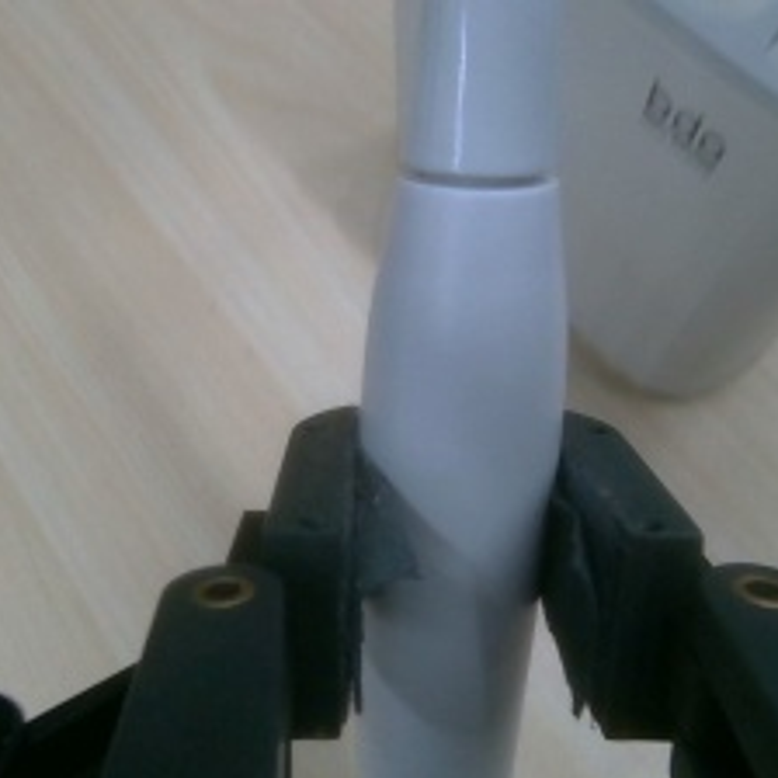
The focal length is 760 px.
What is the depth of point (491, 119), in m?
0.074
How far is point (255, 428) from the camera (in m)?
0.226
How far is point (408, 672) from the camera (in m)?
0.097
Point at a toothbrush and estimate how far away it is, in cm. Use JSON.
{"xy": [467, 317], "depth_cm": 7.8}
